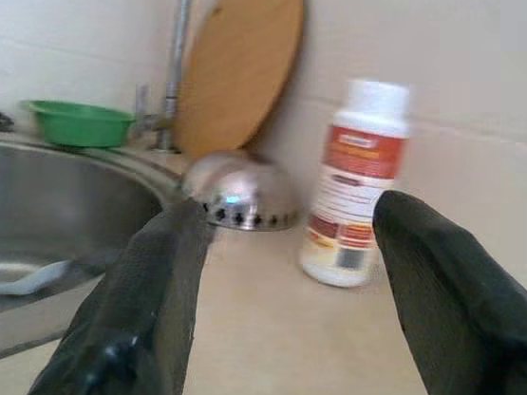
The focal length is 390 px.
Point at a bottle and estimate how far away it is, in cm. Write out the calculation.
Location: (357, 183)
Edges: (331, 285), (380, 81)
Span in pixels = sqrt((380 - 331)**2 + (285 - 81)**2) = 210 px
True span ~ 13.3 cm
Distance from the camera = focal length * true span / span in pixels = 390 * 13.3 / 210 = 24.7 cm
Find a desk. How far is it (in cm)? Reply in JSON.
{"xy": [276, 341], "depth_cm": 19.6}
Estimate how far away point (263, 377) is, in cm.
16.9
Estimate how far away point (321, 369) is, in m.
0.182
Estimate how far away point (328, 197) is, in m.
0.252
